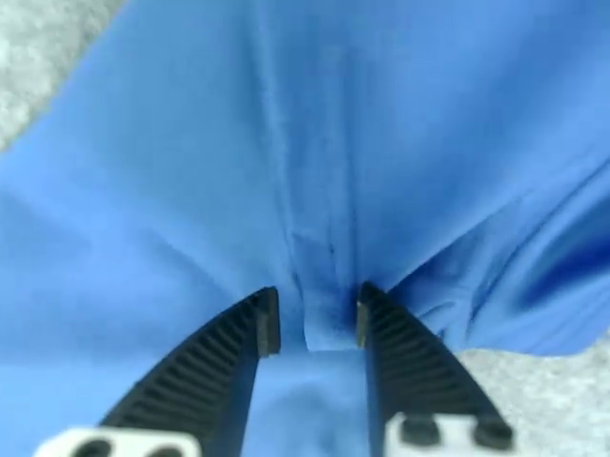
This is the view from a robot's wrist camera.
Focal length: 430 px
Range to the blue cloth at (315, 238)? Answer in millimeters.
Roughly 124 mm.

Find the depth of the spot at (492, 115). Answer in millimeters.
I'd say 111 mm.

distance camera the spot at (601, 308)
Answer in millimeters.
The camera is 125 mm from the spot at (601, 308).

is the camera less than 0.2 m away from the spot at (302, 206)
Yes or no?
yes

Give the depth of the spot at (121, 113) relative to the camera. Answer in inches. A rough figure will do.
4 in.

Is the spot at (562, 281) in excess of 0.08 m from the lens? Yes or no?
yes

